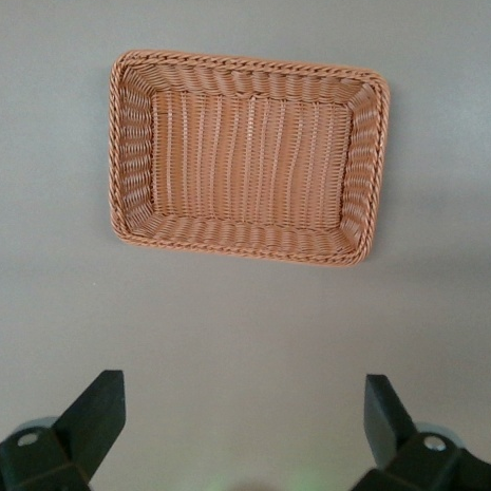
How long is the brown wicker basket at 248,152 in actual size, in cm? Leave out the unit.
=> 35
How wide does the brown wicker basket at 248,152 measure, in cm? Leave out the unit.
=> 24
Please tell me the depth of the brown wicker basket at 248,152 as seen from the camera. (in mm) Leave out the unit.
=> 567
